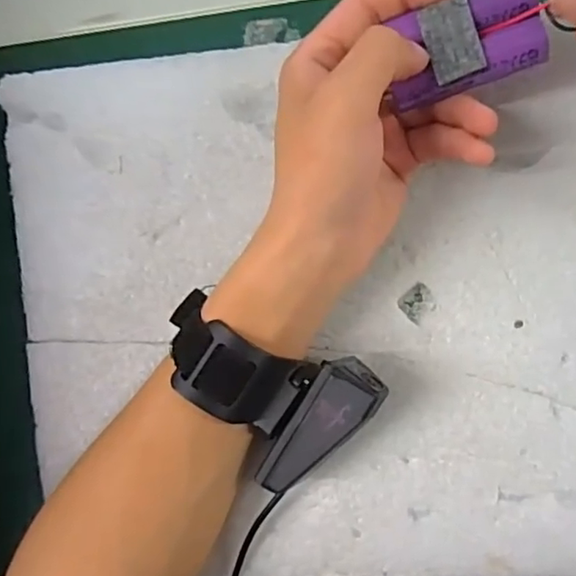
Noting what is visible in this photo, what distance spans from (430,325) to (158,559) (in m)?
0.168

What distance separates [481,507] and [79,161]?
275 millimetres

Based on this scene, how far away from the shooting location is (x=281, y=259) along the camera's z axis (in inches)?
9.11

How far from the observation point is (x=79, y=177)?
324 millimetres

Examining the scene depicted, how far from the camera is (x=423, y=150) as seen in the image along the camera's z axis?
0.831 feet

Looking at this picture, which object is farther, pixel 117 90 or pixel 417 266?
pixel 117 90

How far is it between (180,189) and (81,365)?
10.8cm

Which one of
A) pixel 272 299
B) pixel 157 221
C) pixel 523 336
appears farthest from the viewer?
pixel 157 221

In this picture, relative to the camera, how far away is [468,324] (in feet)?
0.876

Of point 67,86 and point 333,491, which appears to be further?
point 67,86

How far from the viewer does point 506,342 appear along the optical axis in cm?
26.1

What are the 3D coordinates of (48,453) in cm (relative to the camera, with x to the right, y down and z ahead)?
(-12.7, 9.3, 32.2)

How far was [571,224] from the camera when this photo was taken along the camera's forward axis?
25.6 centimetres

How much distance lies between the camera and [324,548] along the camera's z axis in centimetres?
27.8

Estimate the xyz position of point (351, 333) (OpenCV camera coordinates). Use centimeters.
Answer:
(3.5, 2.5, 28.4)

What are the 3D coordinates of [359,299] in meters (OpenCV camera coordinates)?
(0.039, 0.007, 0.283)

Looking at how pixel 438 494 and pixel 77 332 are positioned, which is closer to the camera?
pixel 438 494

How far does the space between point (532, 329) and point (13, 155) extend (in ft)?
0.944

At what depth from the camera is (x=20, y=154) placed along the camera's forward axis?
13.22 inches

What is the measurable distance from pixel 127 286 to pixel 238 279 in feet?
0.311

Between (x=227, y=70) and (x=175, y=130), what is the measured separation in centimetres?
4.0

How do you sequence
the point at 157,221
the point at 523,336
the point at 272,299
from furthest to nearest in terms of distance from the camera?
the point at 157,221
the point at 523,336
the point at 272,299

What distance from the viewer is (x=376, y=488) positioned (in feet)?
0.893
